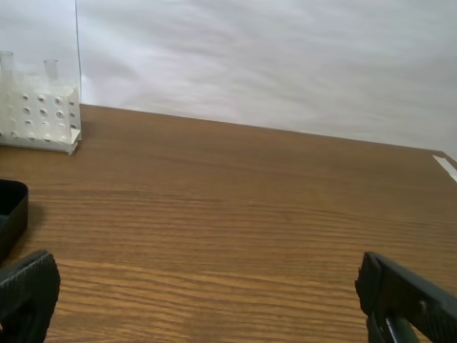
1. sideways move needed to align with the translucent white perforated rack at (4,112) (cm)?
left: 29.5
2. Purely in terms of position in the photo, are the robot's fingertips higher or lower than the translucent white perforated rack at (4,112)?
lower
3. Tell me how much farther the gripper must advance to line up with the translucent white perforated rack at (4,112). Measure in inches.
12.0
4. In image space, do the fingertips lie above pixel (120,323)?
yes
